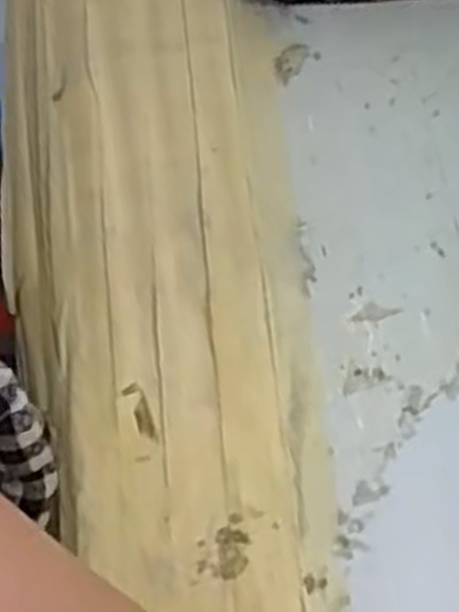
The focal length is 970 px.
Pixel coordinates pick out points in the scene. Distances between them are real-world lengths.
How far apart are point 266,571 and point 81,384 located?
0.061 meters

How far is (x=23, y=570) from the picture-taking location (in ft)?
0.554

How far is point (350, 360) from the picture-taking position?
0.247 metres

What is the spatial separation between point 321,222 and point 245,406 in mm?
54

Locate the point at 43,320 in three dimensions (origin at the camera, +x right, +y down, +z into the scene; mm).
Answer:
(-47, 3, 252)

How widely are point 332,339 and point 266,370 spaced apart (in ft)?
0.063

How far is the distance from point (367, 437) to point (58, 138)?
4.49 inches

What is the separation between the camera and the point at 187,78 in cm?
26.5

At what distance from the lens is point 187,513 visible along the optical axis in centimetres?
23.4

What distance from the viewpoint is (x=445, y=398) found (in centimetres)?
24.5

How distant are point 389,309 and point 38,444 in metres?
0.097

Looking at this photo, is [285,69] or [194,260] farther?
[285,69]

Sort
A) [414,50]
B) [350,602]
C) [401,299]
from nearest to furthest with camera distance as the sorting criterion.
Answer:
[350,602], [401,299], [414,50]

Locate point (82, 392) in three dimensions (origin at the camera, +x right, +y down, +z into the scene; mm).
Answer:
(-35, 20, 241)

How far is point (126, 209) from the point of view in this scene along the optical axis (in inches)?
10.01

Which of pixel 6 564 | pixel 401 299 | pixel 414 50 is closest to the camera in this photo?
pixel 6 564

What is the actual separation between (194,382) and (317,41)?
109 millimetres

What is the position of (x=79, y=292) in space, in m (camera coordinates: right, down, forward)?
(-0.038, -0.004, 0.250)

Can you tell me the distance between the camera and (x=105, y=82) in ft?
0.873

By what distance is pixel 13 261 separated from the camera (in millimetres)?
265

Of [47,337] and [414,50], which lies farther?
[414,50]

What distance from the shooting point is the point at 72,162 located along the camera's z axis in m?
0.262
